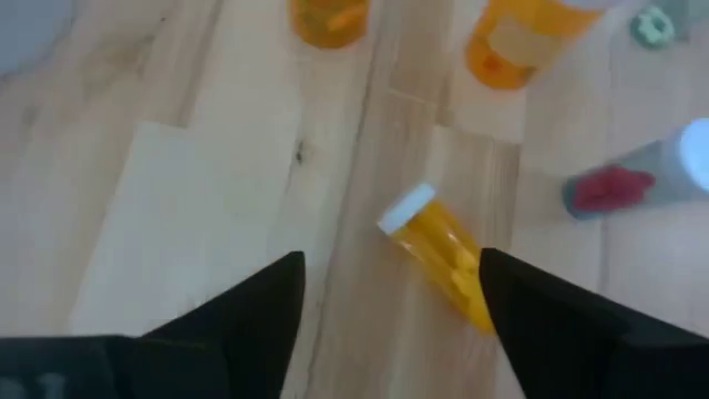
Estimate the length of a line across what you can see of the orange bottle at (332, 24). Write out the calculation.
Real size ~ 3.5 cm
Edge pixels: (293, 24), (366, 24)
Size in pixels = 366 - 293 = 73 px
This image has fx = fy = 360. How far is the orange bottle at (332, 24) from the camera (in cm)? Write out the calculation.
Depth = focal length * real size / size in pixels = 360 * 3.5 / 73 = 17.3 cm
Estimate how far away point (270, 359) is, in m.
0.078
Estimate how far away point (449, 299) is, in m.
0.155
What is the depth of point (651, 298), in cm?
16.3
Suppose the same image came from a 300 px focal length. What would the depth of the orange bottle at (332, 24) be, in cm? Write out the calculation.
Depth = focal length * real size / size in pixels = 300 * 3.5 / 73 = 14.4 cm
